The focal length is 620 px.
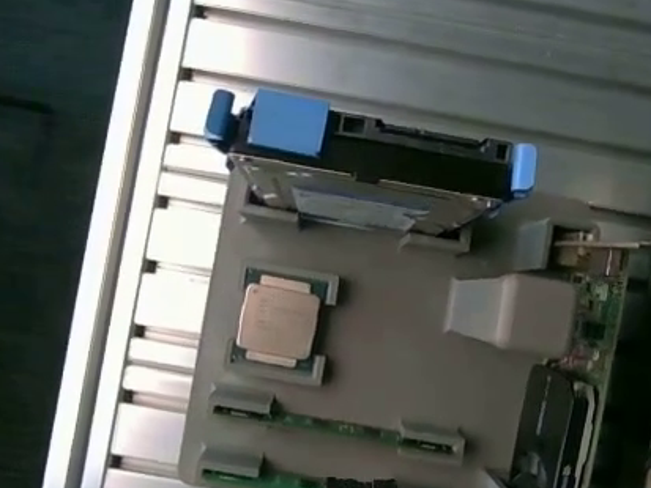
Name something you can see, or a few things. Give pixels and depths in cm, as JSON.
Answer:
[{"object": "grey holder", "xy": [412, 367], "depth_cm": 36.3}, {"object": "ram", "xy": [289, 479], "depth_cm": 35.2}]

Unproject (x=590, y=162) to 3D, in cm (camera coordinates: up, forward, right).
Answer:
(5.0, 38.0, 16.3)

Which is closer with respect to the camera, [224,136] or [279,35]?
[224,136]

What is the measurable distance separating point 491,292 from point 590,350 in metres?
0.075

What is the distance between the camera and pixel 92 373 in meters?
0.375

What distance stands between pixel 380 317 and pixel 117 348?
160mm

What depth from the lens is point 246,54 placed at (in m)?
0.386

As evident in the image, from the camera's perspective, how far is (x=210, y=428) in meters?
0.362

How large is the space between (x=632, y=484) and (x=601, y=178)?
0.183 meters

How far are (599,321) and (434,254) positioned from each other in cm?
10.3

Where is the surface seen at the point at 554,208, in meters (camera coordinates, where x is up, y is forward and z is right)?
(0.021, 0.370, 0.137)

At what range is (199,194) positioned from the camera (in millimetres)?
379

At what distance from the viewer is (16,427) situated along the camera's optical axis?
118.6 cm

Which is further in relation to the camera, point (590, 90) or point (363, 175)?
point (590, 90)

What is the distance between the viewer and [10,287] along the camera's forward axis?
1.213 meters

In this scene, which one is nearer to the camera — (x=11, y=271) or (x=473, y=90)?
(x=473, y=90)

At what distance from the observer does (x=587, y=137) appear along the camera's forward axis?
382 millimetres

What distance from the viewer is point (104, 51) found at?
4.117 ft
